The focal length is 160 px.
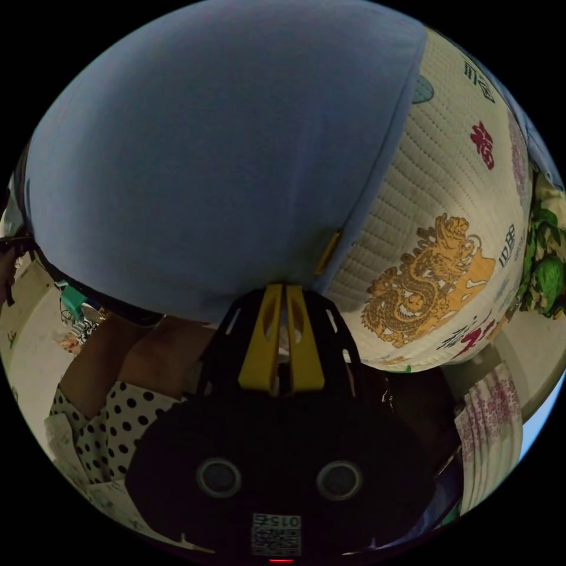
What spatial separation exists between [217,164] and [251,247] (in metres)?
0.06

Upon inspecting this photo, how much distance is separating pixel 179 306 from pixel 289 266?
0.12 meters

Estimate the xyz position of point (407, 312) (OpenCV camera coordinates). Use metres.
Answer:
(0.140, 0.030, 0.156)

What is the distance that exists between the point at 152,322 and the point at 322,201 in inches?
8.66

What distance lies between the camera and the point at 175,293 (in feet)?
0.44

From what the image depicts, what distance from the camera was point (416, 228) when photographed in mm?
106

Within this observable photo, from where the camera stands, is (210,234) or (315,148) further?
(210,234)

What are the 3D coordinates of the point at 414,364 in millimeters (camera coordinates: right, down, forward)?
(295, 178, 279)

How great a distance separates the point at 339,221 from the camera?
0.10 metres

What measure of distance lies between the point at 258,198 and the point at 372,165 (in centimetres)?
7.2

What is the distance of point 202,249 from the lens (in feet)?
0.36

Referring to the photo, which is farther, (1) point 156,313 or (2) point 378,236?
(1) point 156,313

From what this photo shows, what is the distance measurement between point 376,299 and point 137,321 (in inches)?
11.35

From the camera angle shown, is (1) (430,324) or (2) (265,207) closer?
(2) (265,207)

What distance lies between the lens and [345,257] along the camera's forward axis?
135 mm

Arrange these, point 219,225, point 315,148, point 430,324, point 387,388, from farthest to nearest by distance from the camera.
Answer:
1. point 387,388
2. point 430,324
3. point 219,225
4. point 315,148

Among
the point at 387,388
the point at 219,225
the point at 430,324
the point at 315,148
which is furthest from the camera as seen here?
the point at 387,388

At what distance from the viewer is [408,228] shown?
0.11 meters

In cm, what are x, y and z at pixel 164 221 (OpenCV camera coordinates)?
(-8.5, -4.5, 9.3)

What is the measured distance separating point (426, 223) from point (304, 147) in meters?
0.12

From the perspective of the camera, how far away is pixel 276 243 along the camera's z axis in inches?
4.43

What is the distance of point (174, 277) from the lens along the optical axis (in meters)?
0.12

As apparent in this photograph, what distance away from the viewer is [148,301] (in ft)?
0.45
